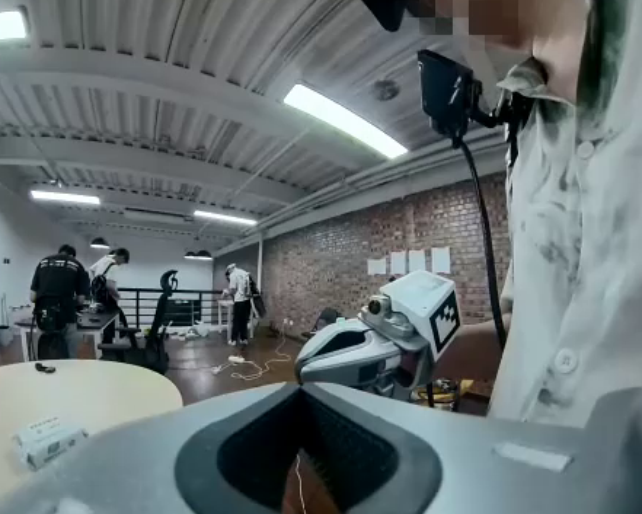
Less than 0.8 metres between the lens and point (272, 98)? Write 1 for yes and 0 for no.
0

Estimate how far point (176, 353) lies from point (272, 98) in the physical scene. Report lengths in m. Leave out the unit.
3.51

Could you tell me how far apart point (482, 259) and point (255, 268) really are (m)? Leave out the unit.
4.63

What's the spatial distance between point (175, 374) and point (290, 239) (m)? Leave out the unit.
3.18

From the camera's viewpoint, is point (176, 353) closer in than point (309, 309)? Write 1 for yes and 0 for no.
1

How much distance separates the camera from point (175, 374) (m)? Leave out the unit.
2.00

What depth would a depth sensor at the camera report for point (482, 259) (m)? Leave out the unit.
1.92

